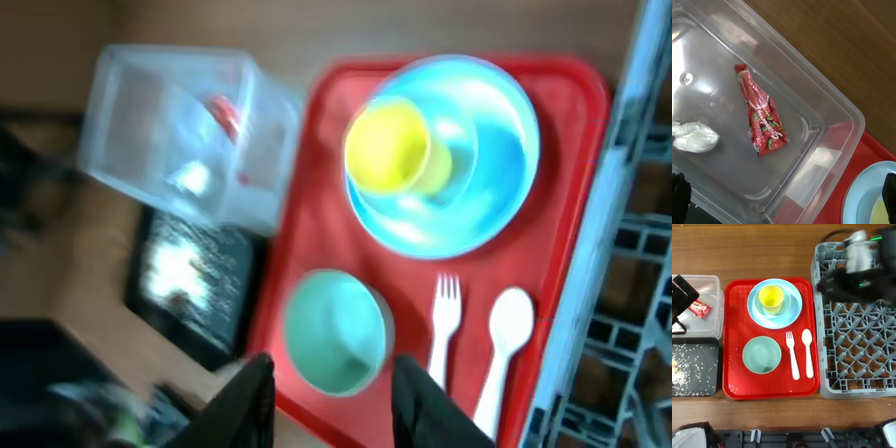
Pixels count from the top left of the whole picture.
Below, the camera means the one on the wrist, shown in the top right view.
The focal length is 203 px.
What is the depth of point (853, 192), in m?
0.33
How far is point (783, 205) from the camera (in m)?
0.27
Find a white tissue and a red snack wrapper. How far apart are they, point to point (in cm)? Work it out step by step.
White tissue: pixel (687, 135), depth ≈ 24.7 cm
Red snack wrapper: pixel (763, 115), depth ≈ 29.5 cm
Difference in the image plane ≈ 9.1 cm
Depth difference = 29.5 - 24.7 = 4.8 cm
Total distance = sqrt(difference in the image plane^2 + depth difference^2) = sqrt(9.1^2 + 4.8^2) = 10.3 cm
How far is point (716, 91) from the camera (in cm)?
29.5
